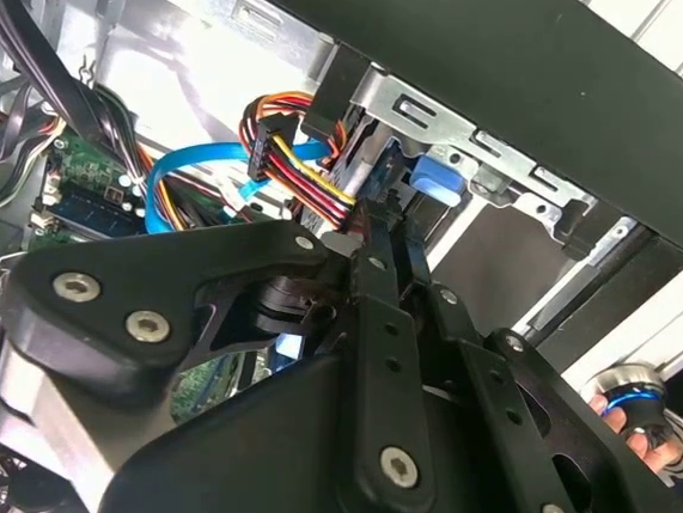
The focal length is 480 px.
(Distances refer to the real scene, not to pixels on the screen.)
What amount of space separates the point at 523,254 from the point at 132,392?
0.190 m

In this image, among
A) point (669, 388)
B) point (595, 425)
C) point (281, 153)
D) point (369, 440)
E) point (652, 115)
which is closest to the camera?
point (369, 440)

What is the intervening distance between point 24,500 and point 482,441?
0.373 m

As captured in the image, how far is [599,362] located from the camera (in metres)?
0.422

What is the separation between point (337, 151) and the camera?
21.5 cm

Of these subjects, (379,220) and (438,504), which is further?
(379,220)

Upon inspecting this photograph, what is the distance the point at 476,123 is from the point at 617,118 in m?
0.038

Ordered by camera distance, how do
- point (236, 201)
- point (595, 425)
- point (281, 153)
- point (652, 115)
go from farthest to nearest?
point (236, 201) > point (281, 153) > point (652, 115) > point (595, 425)

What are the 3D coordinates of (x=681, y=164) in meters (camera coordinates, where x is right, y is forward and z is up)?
(0.097, 0.132, 0.026)

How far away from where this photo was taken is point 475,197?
6.31 inches

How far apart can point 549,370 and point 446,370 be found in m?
0.028

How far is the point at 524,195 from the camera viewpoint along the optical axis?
0.155 m

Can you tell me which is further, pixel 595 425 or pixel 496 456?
pixel 595 425

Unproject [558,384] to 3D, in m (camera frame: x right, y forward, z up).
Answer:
(0.051, 0.111, -0.030)

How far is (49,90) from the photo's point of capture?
173 mm

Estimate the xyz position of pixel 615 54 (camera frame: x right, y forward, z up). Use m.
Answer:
(0.069, 0.116, 0.051)

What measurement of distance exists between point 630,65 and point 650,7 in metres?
0.208

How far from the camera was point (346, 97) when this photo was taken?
129 mm

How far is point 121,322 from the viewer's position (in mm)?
71

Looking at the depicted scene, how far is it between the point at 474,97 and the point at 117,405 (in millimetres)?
107

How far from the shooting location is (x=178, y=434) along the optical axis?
2.53 inches

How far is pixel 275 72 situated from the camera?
0.289m
